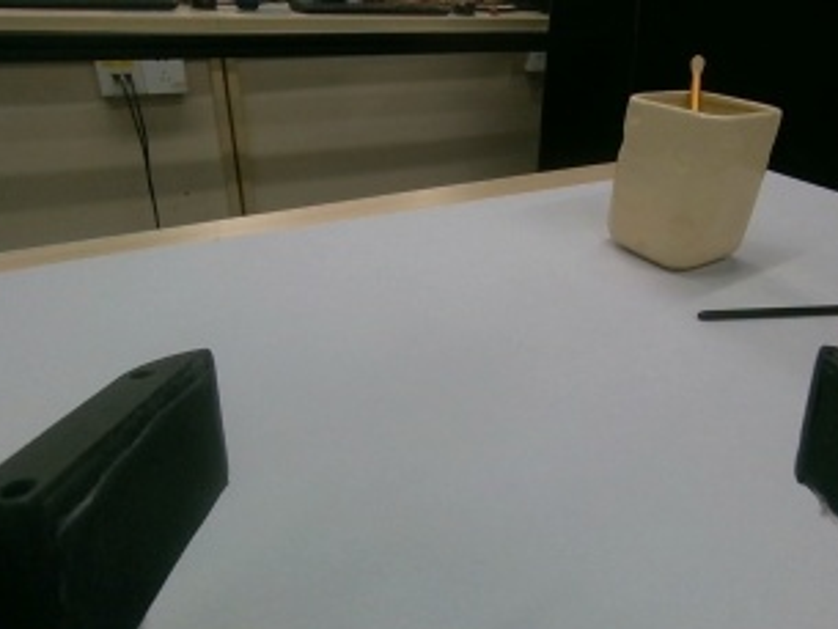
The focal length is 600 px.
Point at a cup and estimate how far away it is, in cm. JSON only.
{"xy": [696, 155], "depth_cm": 38.4}
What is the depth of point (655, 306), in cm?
38.3
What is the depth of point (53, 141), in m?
1.223
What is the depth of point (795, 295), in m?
0.408
